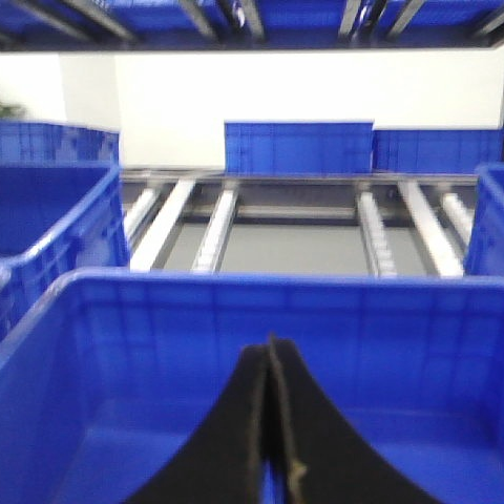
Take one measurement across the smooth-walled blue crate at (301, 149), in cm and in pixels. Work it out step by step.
Physical size ≈ 38.9 cm
Edge pixels: (226, 149), (370, 149)
Size in the image = 370 - 226 = 144 px
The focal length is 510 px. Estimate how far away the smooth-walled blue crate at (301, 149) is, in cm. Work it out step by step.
Distance = focal length × physical size / size in the image = 510 × 38.9 / 144 = 137.8 cm
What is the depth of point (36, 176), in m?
0.79
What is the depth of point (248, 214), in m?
1.10
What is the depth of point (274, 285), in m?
0.47
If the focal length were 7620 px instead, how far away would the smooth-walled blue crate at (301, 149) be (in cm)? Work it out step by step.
Distance = focal length × physical size / size in the image = 7620 × 38.9 / 144 = 2058.5 cm
